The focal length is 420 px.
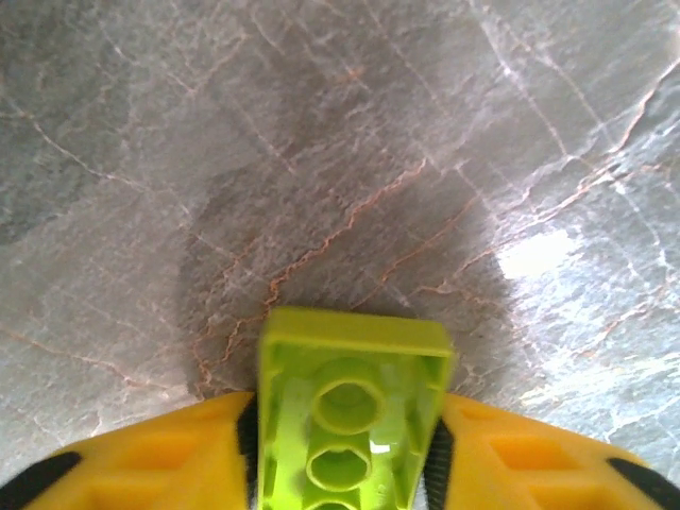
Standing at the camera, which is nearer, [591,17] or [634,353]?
[591,17]

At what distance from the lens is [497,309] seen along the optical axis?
0.267ft

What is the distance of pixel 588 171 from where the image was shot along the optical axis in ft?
0.230

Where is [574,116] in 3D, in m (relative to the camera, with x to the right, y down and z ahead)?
(0.038, -0.022, 0.066)

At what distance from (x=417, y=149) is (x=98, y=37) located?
5.2cm

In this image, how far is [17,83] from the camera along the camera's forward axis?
65 millimetres

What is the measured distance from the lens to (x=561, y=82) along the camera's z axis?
0.064m

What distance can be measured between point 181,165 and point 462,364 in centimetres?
6.7

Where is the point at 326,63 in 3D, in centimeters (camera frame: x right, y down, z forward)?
(-0.1, -3.0, 6.4)

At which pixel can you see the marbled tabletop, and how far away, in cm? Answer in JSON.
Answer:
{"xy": [319, 159], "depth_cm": 7.0}

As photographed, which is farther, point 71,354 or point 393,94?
point 71,354

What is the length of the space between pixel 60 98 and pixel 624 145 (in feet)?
0.302

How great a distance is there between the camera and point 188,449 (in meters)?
0.069

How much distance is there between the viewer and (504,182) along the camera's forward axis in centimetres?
7.1

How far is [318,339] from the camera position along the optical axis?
0.070 meters

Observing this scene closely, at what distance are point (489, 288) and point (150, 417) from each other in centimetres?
7.9

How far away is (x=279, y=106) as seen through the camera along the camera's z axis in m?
0.066
